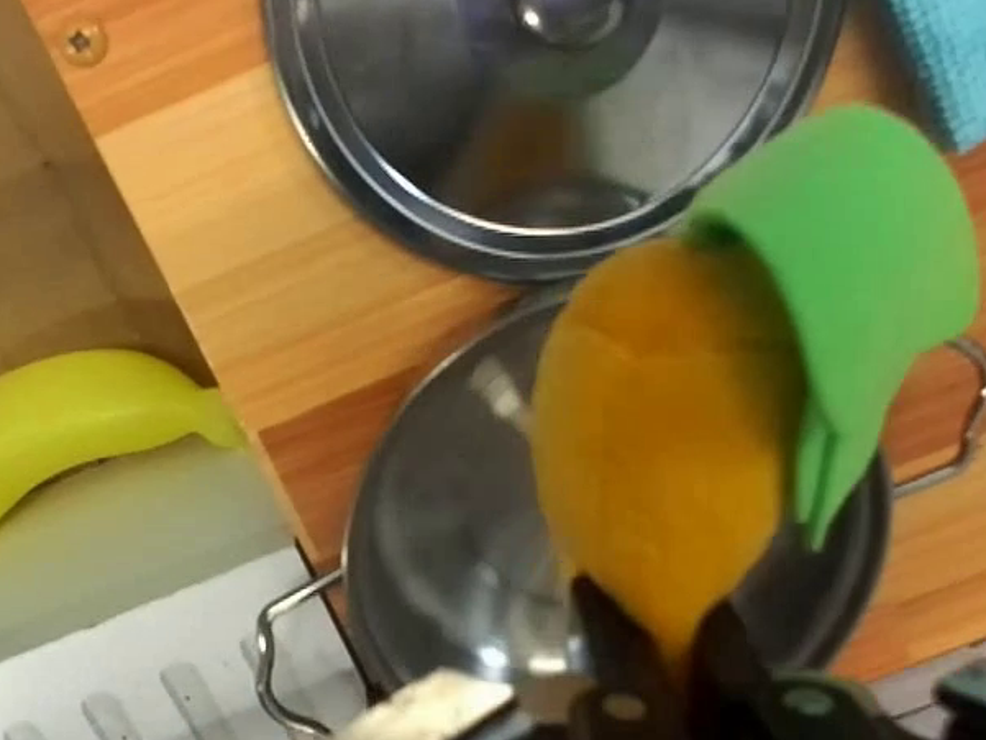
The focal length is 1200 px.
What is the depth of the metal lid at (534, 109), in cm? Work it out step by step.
Actual span ~ 9.1 cm
Edge pixels: (286, 109), (804, 109)
Apparent span = 804 - 286 = 518 px
Depth = focal length * actual span / apparent span = 1200 * 9.1 / 518 = 21.1 cm
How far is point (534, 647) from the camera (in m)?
0.235
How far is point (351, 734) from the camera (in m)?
0.117
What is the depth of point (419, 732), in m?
0.118
